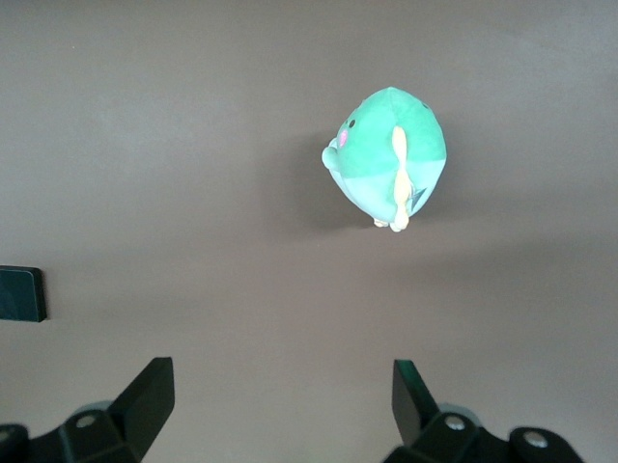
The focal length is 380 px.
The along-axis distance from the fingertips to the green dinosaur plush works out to 7 in.
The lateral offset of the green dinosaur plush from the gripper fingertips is 3 in to the right.
